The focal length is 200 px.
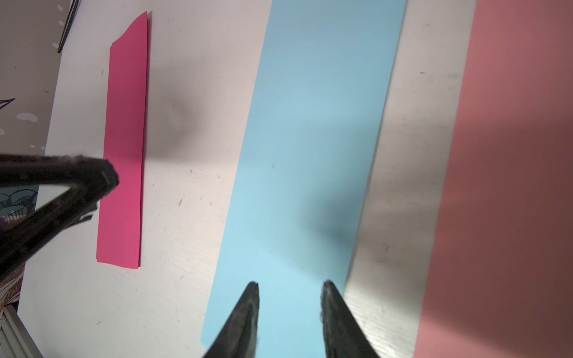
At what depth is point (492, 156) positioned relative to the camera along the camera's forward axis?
0.102m

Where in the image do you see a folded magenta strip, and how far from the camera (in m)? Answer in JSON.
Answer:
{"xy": [123, 154], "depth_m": 0.260}

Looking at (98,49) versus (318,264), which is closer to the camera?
(318,264)

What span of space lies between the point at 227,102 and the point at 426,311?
20.1 centimetres

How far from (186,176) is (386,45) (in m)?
0.196

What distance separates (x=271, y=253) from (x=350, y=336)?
0.096m

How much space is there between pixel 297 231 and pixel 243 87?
0.124 m

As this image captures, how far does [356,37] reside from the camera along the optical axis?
0.138 metres

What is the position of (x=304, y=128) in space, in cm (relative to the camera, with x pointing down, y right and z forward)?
(-3.4, 1.3, 14.9)

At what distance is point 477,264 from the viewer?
10.1 centimetres

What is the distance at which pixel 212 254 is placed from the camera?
0.584 feet

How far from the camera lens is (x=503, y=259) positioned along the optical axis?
0.097 metres

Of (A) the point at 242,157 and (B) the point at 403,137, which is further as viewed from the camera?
(A) the point at 242,157

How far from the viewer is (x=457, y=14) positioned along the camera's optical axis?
11.3 centimetres

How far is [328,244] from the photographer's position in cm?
13.4

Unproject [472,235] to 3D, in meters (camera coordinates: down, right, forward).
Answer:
(0.028, 0.094, 0.102)

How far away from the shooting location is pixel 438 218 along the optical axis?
4.30 inches

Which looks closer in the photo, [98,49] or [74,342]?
[74,342]
